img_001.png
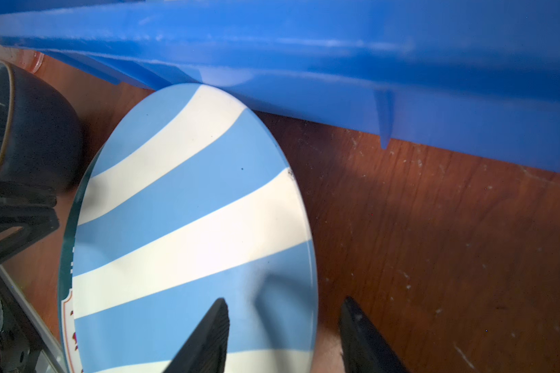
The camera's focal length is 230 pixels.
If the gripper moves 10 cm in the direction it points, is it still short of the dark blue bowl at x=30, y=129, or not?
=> yes
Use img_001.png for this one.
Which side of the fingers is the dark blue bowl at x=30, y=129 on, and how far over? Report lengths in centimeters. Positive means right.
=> -21.5
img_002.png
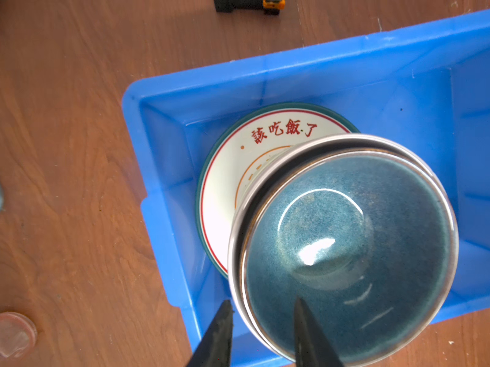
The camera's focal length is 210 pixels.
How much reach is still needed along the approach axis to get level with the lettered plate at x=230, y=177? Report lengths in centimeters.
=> 14.1
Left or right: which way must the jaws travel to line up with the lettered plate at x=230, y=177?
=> left
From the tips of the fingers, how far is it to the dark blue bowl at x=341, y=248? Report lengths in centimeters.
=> 12.0
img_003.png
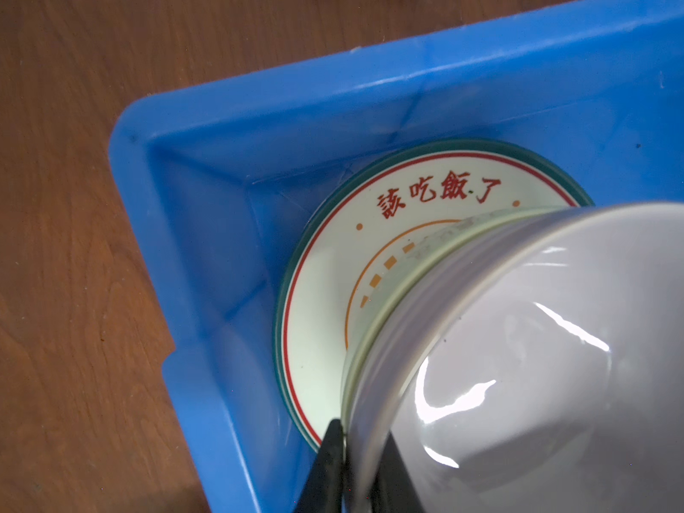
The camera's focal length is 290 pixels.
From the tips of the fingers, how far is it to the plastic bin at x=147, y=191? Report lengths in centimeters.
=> 10.2
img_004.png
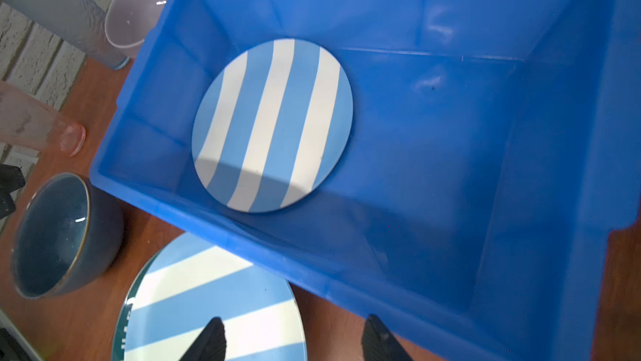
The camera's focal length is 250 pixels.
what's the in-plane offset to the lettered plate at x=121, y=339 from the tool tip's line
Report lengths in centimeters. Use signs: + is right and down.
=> [-18.3, 16.7]
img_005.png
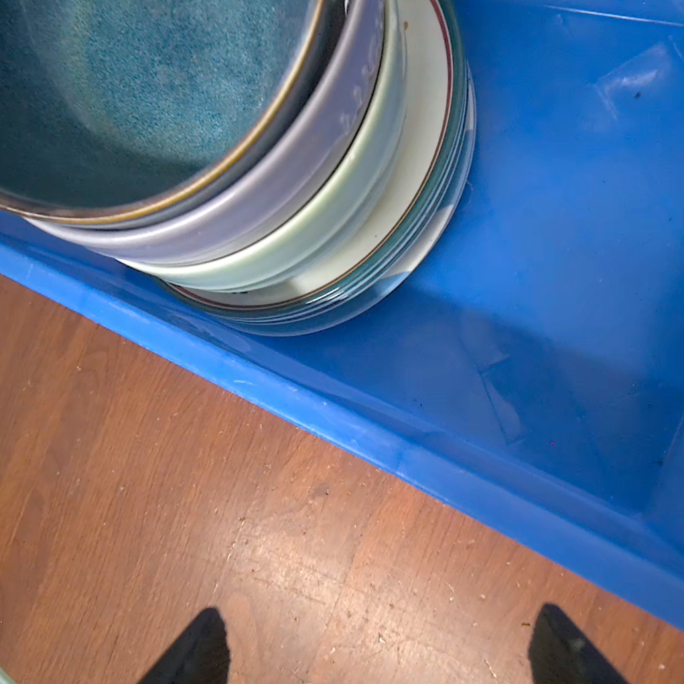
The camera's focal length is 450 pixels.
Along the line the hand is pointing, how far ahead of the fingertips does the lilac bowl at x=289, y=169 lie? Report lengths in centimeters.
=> 8.5
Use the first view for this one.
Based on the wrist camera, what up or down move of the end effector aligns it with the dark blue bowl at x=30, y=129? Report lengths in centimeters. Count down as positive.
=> -3.5
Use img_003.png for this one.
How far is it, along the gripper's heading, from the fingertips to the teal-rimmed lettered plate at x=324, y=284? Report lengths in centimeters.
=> 7.8
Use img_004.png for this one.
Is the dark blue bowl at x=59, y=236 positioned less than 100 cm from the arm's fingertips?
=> yes
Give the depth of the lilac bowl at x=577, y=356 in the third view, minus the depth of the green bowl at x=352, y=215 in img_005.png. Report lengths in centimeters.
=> -4.5
